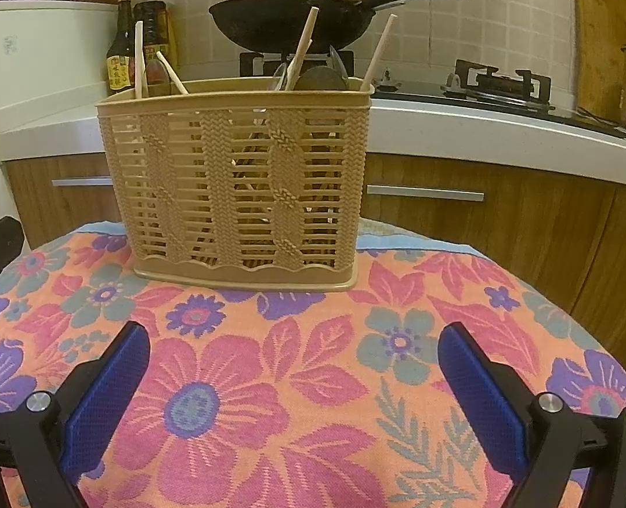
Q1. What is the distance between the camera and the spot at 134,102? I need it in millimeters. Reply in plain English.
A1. That's 190mm.

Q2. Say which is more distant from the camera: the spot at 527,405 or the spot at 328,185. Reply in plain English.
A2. It would be the spot at 328,185.

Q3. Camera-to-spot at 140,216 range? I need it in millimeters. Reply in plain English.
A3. Close to 244mm.

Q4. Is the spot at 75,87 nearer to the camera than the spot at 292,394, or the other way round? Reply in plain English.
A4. The spot at 292,394 is nearer the lens.

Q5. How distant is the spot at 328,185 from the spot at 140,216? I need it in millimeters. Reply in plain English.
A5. 142mm or so.

